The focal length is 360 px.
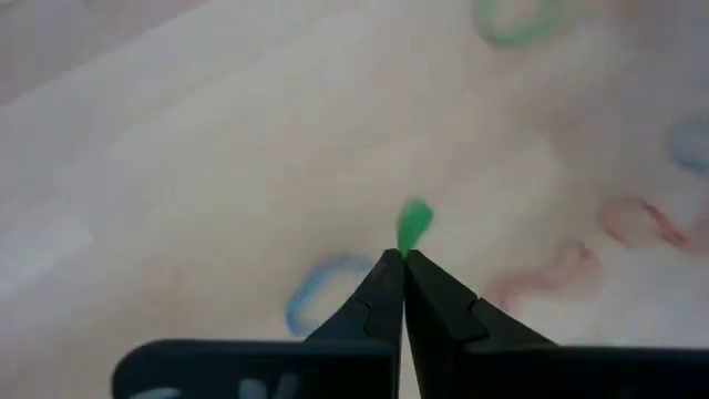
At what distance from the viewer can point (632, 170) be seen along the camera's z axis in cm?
26.4

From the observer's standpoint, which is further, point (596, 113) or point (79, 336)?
point (596, 113)

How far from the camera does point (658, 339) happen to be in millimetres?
267

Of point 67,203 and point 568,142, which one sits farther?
point 568,142

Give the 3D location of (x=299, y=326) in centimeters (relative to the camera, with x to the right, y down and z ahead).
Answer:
(-3.7, 7.9, 22.9)

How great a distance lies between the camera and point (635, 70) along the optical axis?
264 mm

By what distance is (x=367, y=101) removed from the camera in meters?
0.24

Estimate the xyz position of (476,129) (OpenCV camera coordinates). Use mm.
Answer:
(82, -51, 247)

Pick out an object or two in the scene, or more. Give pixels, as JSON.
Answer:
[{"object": "green rubber band", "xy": [412, 226]}]

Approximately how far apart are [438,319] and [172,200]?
0.657 ft

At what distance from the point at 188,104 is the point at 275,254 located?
0.11 m

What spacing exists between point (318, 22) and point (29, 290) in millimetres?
238

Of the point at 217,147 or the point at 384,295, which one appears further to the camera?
the point at 217,147

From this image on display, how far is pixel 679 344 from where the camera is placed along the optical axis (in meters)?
0.27

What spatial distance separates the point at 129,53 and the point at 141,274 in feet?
0.44

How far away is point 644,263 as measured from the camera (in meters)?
0.27

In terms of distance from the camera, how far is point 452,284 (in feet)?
0.26

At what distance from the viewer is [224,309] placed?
0.22 meters
